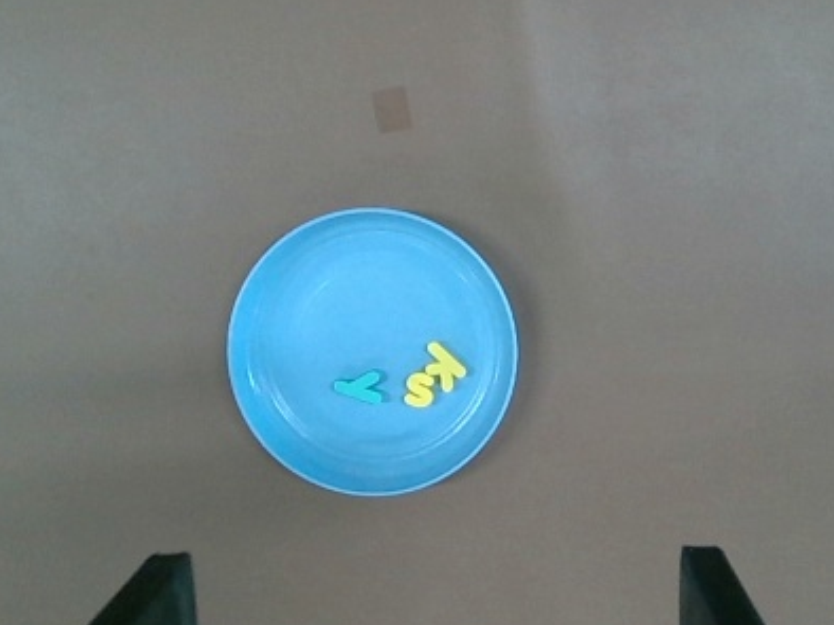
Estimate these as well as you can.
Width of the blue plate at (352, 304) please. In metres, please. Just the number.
0.197

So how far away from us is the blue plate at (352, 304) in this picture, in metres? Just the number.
0.575

